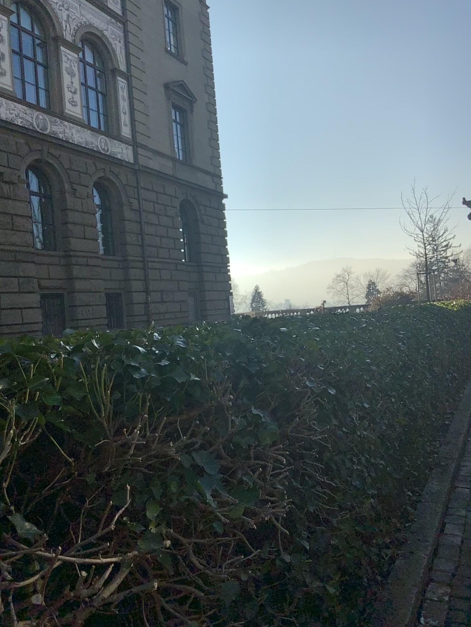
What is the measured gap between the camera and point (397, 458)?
3916 millimetres

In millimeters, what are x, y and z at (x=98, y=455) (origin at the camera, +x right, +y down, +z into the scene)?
(-336, 367, 1287)

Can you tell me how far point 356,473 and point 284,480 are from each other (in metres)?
0.87

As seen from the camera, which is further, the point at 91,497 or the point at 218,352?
the point at 218,352

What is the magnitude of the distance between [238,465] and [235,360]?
1.16 feet

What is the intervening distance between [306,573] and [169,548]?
639mm

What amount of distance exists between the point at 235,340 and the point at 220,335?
7cm

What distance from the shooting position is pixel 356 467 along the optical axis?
2621 millimetres

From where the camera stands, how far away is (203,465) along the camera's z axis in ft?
4.70

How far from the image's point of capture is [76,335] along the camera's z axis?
1240mm

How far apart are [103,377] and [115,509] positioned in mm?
319

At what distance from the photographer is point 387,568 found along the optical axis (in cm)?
278

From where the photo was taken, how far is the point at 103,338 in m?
1.26

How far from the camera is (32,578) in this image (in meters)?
0.83

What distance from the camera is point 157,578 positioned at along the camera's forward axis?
3.91 feet

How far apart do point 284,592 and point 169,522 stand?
57 centimetres

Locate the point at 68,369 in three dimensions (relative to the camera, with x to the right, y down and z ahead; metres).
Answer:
(-0.36, 0.14, 1.15)

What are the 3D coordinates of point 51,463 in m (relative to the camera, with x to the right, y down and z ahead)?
(-0.43, 0.37, 1.23)

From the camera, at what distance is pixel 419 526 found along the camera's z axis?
3.28 m
